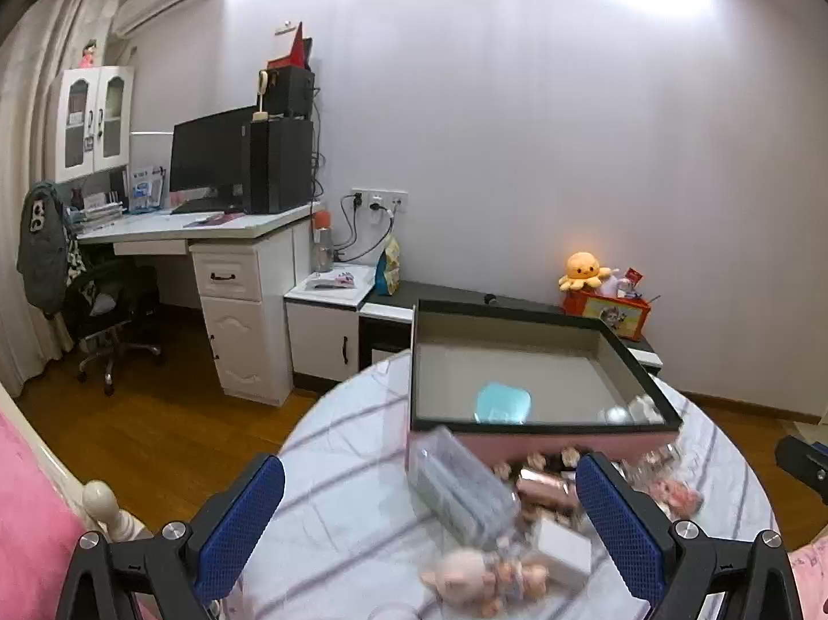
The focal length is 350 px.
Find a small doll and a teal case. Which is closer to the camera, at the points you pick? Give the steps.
Small doll: pixel (481, 575), depth ≈ 19.0 cm
Teal case: pixel (503, 402), depth ≈ 33.0 cm
Compare the depths: 19.0 < 33.0
Closer: small doll
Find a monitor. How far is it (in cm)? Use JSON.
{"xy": [218, 166], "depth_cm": 121.1}
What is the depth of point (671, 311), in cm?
140.8
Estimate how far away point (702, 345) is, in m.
1.450
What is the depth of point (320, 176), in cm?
136.6
